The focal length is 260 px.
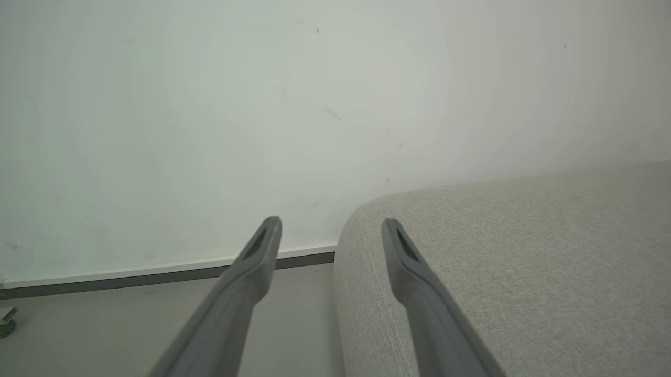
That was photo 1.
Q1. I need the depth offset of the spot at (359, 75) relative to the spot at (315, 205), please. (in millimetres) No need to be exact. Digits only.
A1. -151

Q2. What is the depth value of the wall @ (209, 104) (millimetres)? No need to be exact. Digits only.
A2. 531

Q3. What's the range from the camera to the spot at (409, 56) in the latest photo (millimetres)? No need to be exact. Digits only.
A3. 519

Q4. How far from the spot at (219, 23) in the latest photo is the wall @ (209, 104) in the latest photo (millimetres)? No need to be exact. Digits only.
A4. 150

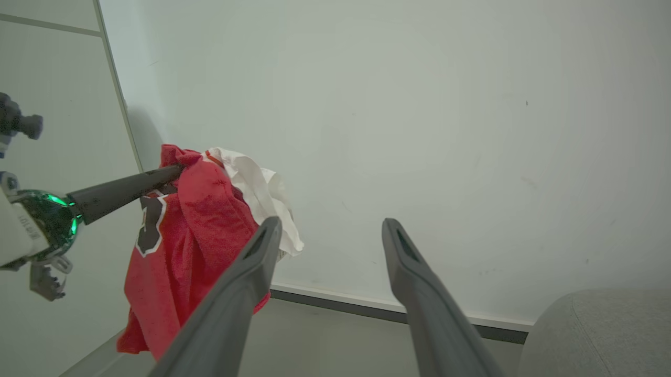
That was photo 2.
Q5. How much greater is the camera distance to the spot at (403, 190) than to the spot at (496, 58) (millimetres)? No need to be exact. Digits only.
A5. 160

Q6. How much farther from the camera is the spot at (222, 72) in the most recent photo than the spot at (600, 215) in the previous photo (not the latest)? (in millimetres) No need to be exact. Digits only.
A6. 437

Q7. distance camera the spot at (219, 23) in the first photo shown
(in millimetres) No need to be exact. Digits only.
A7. 463

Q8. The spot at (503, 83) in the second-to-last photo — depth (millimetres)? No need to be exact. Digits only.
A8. 562

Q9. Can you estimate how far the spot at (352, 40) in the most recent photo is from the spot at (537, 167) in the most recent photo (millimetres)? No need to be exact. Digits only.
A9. 479

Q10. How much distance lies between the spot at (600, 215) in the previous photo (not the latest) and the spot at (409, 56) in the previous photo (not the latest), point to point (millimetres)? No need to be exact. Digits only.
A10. 432

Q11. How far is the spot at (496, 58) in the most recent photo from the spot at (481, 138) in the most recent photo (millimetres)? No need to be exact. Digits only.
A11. 150

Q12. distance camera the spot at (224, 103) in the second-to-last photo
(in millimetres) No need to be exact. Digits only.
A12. 533

